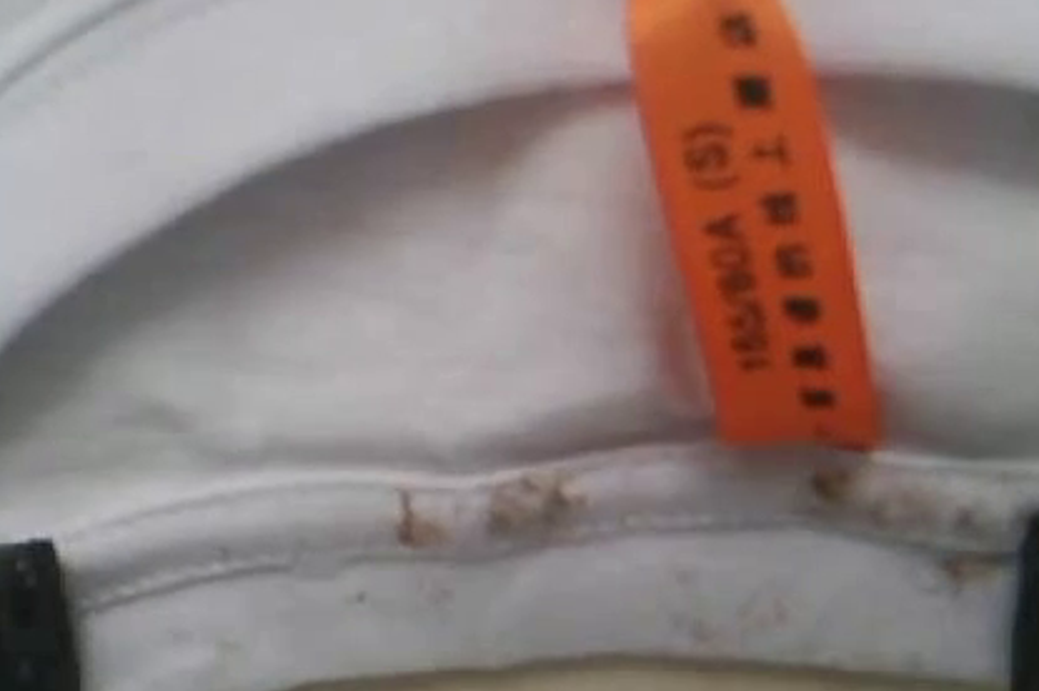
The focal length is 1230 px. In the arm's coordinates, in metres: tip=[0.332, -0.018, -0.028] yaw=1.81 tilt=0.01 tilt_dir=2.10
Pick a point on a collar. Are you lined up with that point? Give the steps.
Collar: at (489, 552)
Spot straight below the gripper: (548, 625)
Offset right in the picture ≈ -0.006 m
Offset up in the picture ≈ 0.011 m
Picture right, in the arm's axes = (cos(yaw), sin(yaw)) = (cos(1.81), sin(1.81)) = (-0.237, 0.972)
Picture up, in the arm's axes = (-sin(yaw), cos(yaw)) = (-0.972, -0.237)
Move = offset right * picture right + offset up * picture up = -0.006 * (-0.237, 0.972) + 0.011 * (-0.972, -0.237) = (-0.009, -0.008) m
Target = tip + move = (0.332, -0.018) + (-0.009, -0.008) = (0.323, -0.026) m
Distance to move = sqrt((-0.009)^2 + (-0.008)^2) = 0.012 m
Lined up (within 0.02 m)? 0.012 < 0.02, so yes
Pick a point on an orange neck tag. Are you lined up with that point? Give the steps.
Orange neck tag: at (749, 201)
Spot straight below the gripper: (548, 625)
Offset right in the picture ≈ 0.014 m
Offset up in the picture ≈ 0.046 m
Picture right, in the arm's axes = (cos(yaw), sin(yaw)) = (cos(1.81), sin(1.81)) = (-0.237, 0.972)
Picture up, in the arm's axes = (-sin(yaw), cos(yaw)) = (-0.972, -0.237)
Move = offset right * picture right + offset up * picture up = 0.014 * (-0.237, 0.972) + 0.046 * (-0.972, -0.237) = (-0.048, 0.003) m
Target = tip + move = (0.332, -0.018) + (-0.048, 0.003) = (0.284, -0.015) m
Distance to move = sqrt((-0.048)^2 + 0.003^2) = 0.048 m
Lined up (within 0.02 m)? 0.048 >= 0.02, so no
